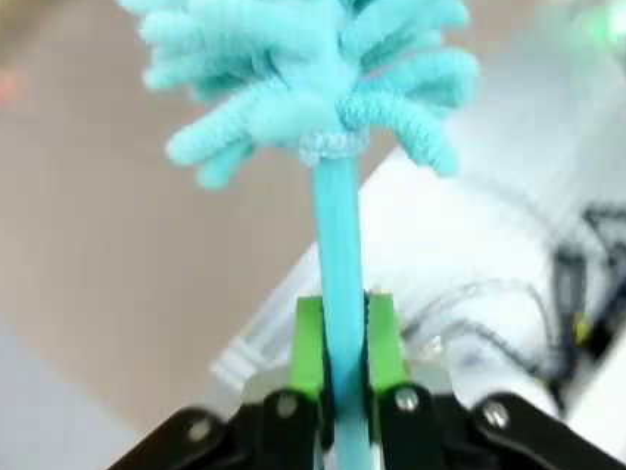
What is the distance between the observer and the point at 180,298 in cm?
58.2

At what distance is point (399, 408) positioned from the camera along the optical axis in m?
0.105

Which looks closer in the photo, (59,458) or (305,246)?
(305,246)

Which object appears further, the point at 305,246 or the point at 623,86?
the point at 623,86

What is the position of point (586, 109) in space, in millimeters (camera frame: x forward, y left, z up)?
(821, -470, 212)

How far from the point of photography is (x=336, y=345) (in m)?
0.130

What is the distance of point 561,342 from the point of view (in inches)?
33.01

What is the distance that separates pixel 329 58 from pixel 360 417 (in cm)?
9.3

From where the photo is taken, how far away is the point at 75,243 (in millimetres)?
553

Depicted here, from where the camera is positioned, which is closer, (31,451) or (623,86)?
(623,86)

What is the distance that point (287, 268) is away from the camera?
60.2cm

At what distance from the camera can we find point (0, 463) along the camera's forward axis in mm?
1381

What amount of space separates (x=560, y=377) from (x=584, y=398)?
7.9 cm

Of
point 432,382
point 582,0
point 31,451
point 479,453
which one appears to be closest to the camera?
point 479,453

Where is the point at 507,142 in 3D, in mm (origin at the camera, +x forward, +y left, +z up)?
(796, -305, 144)

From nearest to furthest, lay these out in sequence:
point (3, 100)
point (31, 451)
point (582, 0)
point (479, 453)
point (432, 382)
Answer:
point (479, 453) → point (432, 382) → point (3, 100) → point (582, 0) → point (31, 451)

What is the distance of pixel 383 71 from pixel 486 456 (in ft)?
0.265

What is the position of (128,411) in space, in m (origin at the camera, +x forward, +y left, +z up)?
(0.582, 0.217, -0.207)

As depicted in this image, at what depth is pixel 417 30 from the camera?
105 millimetres

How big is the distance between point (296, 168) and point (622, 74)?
65.9cm

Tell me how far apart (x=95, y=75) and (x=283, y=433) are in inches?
21.17

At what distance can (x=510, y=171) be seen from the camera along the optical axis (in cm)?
80.1

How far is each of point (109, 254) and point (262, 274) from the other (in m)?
0.173
